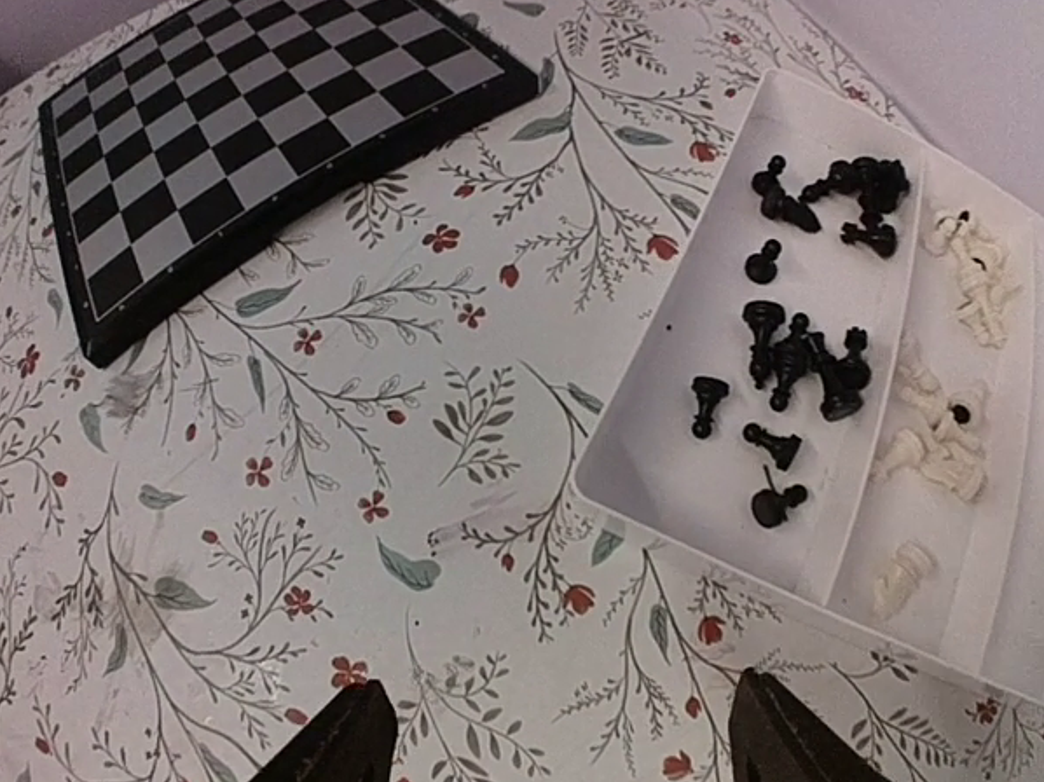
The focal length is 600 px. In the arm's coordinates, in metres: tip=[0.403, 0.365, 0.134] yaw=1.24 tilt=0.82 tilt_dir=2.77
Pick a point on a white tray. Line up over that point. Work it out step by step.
White tray: pixel (1011, 615)
Spot straight below the gripper: (544, 668)
Error right in the picture ≈ 0.222 m
Error up in the picture ≈ -0.004 m
Picture right, in the arm's axes = (cos(yaw), sin(yaw)) = (cos(1.24), sin(1.24)) = (0.325, 0.946)
Picture up, in the arm's axes = (-sin(yaw), cos(yaw)) = (-0.946, 0.325)
Move = error right × picture right + error up × picture up = 0.222 × (0.325, 0.946) + (-0.004) × (-0.946, 0.325) = (0.076, 0.209) m
Goal = tip + move = (0.403, 0.365) + (0.076, 0.209) = (0.479, 0.574) m
Distance to move = √(0.076² + 0.209²) = 0.222 m
Lined up before moving (within 0.02 m)? 0.222 ≥ 0.02, so no
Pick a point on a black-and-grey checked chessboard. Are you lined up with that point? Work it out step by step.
Black-and-grey checked chessboard: pixel (259, 103)
Spot straight below the gripper: (544, 668)
Error right in the picture ≈ -0.163 m
Error up in the picture ≈ 0.286 m
Picture right, in the arm's axes = (cos(yaw), sin(yaw)) = (cos(1.24), sin(1.24)) = (0.325, 0.946)
Picture up, in the arm's axes = (-sin(yaw), cos(yaw)) = (-0.946, 0.325)
Move = error right × picture right + error up × picture up = -0.163 × (0.325, 0.946) + 0.286 × (-0.946, 0.325) = (-0.324, -0.061) m
Goal = tip + move = (0.403, 0.365) + (-0.324, -0.061) = (0.079, 0.304) m
Distance to move = √((-0.324)² + (-0.061)²) = 0.330 m
Lined up (within 0.02 m)? 0.330 ≥ 0.02, so no
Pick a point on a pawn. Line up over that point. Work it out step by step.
Pawn: pixel (763, 262)
Spot straight below the gripper: (544, 668)
Error right in the picture ≈ 0.105 m
Error up in the picture ≈ 0.171 m
Picture right, in the arm's axes = (cos(yaw), sin(yaw)) = (cos(1.24), sin(1.24)) = (0.325, 0.946)
Picture up, in the arm's axes = (-sin(yaw), cos(yaw)) = (-0.946, 0.325)
Move = error right × picture right + error up × picture up = 0.105 × (0.325, 0.946) + 0.171 × (-0.946, 0.325) = (-0.128, 0.155) m
Goal = tip + move = (0.403, 0.365) + (-0.128, 0.155) = (0.275, 0.520) m
Distance to move = √((-0.128)² + 0.155²) = 0.201 m
Lined up before moving (within 0.02 m)? 0.201 ≥ 0.02, so no
